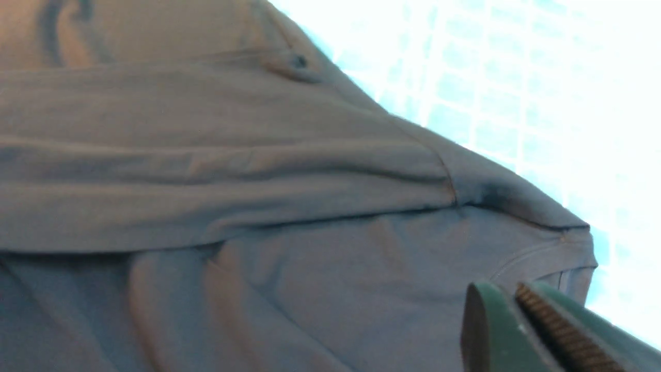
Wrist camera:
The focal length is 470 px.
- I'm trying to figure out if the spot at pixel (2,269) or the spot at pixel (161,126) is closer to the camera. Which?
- The spot at pixel (2,269)
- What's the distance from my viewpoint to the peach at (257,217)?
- Not visible
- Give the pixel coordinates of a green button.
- Not in frame
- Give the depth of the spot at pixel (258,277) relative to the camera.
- 34.7 cm
